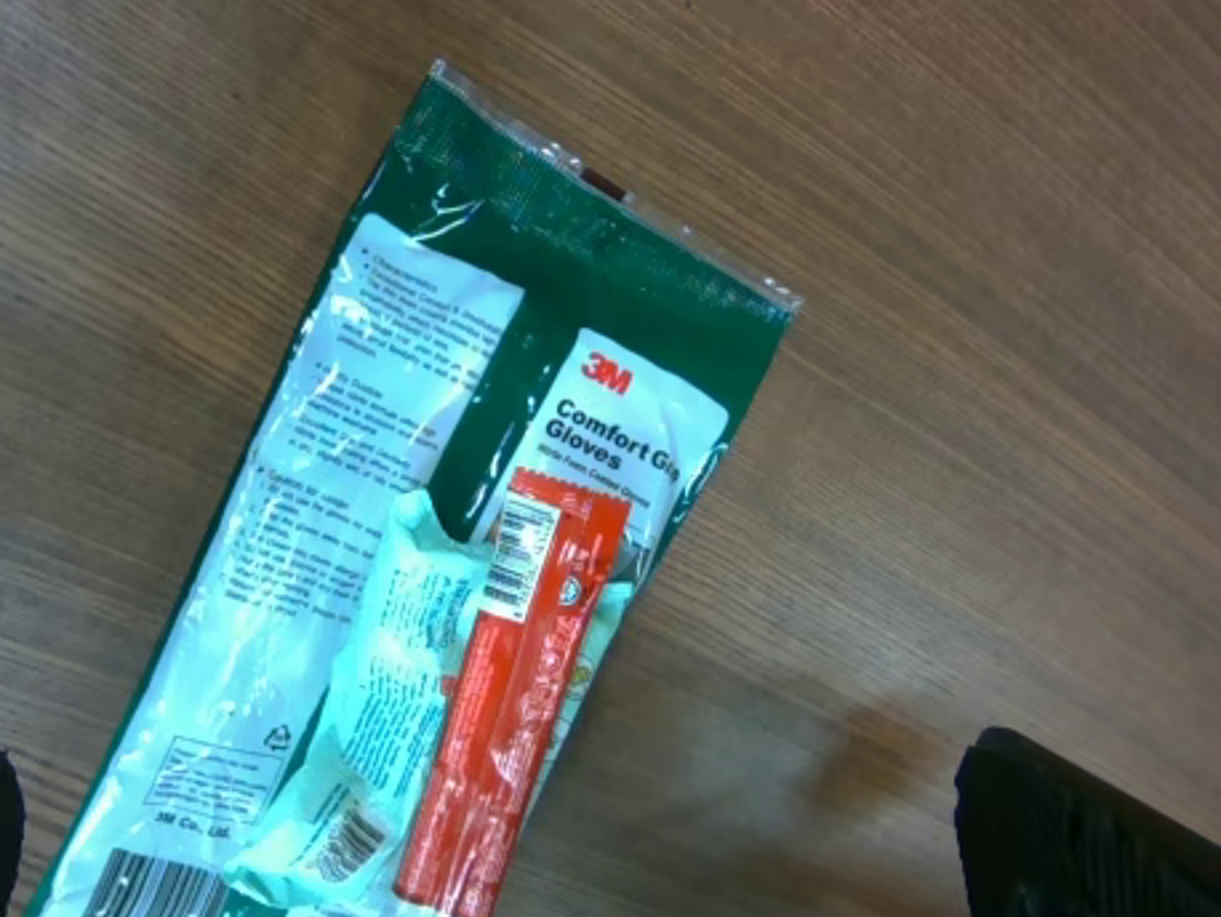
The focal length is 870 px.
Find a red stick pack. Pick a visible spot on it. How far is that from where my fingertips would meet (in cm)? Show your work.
Where the fingertips would meet: at (503, 786), depth ~ 9.5 cm
Red stick pack: at (563, 521), depth ~ 22.6 cm
Ahead = object depth - fingertip depth = 22.6 - 9.5 = 13.1 cm
Right of the fingertips ~ 1.4 cm
Down from the fingertips ~ -2.3 cm
Straight-line distance = sqrt(ahead**2 + right**2 + down**2) = sqrt(13.1**2 + 1.4**2 + (-2.3)**2) = 13.4 cm
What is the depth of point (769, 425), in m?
0.297
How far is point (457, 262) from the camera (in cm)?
24.8
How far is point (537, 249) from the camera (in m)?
0.254
